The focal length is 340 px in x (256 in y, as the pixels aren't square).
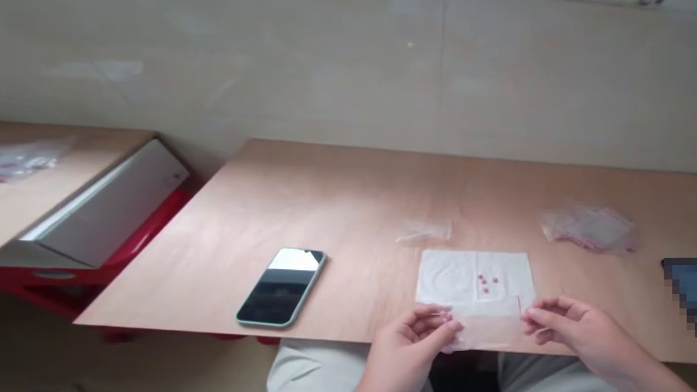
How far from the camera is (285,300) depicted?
49.4 cm

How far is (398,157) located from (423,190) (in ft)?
0.469

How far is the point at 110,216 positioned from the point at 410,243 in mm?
557

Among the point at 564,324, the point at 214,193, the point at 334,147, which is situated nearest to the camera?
the point at 564,324

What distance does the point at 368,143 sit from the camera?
769 mm

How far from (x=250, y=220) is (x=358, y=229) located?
183mm

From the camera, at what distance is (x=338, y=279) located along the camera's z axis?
518 millimetres

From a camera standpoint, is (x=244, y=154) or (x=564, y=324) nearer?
(x=564, y=324)

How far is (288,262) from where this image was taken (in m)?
0.544

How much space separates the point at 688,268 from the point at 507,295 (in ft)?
1.014

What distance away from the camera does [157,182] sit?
894 millimetres

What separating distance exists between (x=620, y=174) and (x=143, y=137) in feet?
3.294

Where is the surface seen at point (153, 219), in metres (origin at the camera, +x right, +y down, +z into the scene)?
(-0.386, 0.074, 0.882)

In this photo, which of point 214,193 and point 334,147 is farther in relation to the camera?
point 334,147

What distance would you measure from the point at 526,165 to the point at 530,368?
506 millimetres

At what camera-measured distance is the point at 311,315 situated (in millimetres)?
479

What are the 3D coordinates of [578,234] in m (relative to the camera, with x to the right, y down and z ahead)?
(0.383, 0.083, 0.485)

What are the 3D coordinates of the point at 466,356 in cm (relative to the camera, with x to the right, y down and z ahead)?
(32.8, 62.8, 89.1)

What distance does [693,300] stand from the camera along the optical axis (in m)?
0.345

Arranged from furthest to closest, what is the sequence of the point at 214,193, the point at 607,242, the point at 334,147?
the point at 334,147
the point at 214,193
the point at 607,242

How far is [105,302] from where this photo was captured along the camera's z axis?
560 millimetres

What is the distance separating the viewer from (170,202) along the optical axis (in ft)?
3.079
